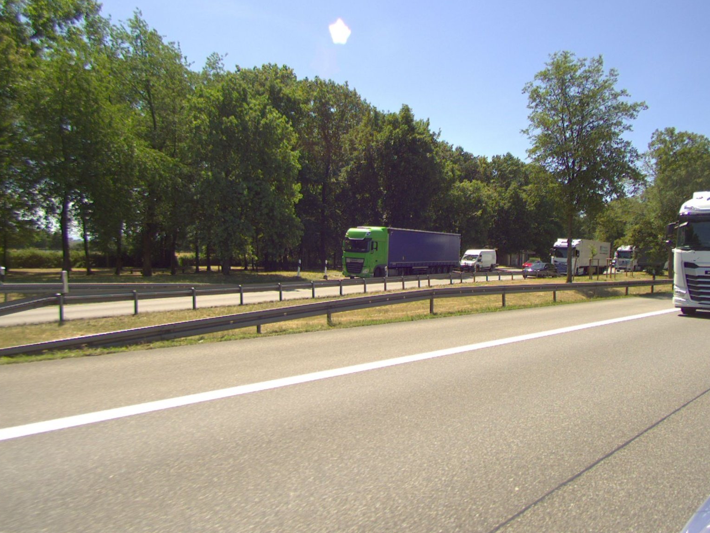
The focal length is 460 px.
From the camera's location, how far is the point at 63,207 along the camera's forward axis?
945 inches

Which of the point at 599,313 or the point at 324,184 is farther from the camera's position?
the point at 324,184

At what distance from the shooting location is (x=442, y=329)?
10.4 metres

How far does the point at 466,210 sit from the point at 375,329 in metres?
52.5

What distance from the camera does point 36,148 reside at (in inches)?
906

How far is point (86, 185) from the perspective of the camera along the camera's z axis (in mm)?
24080

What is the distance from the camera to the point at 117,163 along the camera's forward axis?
24.2 meters

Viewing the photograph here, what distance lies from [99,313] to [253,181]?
15.8 meters

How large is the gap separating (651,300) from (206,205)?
23.0 metres

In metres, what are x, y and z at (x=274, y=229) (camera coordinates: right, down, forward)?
(-5.05, -2.26, 29.05)

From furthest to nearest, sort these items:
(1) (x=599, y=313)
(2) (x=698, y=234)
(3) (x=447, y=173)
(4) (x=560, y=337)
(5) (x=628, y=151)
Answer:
(3) (x=447, y=173), (5) (x=628, y=151), (2) (x=698, y=234), (1) (x=599, y=313), (4) (x=560, y=337)

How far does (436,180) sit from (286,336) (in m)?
41.8

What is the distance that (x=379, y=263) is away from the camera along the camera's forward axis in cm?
3416

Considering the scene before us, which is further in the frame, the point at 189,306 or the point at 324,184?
the point at 324,184

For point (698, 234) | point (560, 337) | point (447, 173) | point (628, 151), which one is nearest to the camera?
point (560, 337)

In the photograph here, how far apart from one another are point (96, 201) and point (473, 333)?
23390mm

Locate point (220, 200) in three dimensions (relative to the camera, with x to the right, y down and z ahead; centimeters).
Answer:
(-810, -384, 2776)

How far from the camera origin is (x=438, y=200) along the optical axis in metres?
53.4

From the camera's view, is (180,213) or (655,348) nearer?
(655,348)

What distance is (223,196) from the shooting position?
28040 millimetres

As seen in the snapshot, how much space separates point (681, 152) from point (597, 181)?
2091 cm

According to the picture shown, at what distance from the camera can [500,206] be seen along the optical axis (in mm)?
70395

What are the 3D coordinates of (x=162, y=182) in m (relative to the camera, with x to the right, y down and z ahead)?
(-11.07, -4.65, 26.49)
